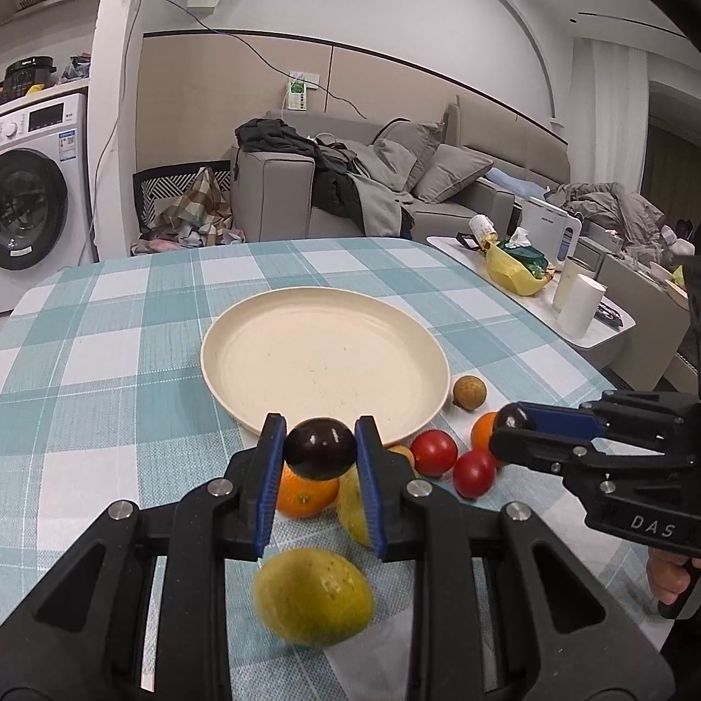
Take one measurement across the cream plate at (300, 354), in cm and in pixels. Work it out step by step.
Actual span ≈ 21.8 cm
Edges: (201, 352), (449, 374)
Span in pixels = √((449 − 201)² + (374 − 352)²) = 249 px
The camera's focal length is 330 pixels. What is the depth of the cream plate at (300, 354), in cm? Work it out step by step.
Distance = focal length × actual span / span in pixels = 330 × 21.8 / 249 = 28.9 cm
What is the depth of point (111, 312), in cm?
34.6
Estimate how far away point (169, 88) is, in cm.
118.2
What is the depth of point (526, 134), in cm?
203.7
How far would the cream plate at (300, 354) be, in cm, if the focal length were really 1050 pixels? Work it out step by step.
Distance = focal length × actual span / span in pixels = 1050 × 21.8 / 249 = 91.9 cm
